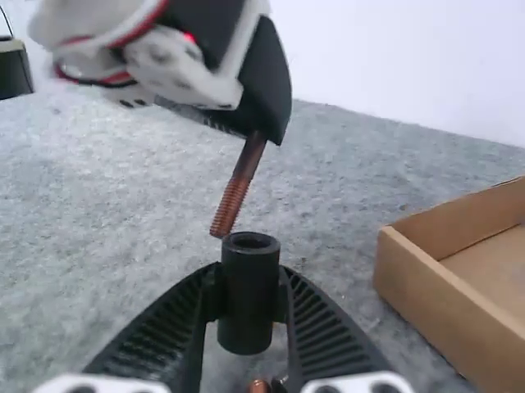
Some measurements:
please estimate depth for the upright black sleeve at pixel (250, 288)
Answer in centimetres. 11.4 cm
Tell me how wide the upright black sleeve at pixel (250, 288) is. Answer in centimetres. 1.7 cm
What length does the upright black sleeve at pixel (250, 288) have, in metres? 0.040 m
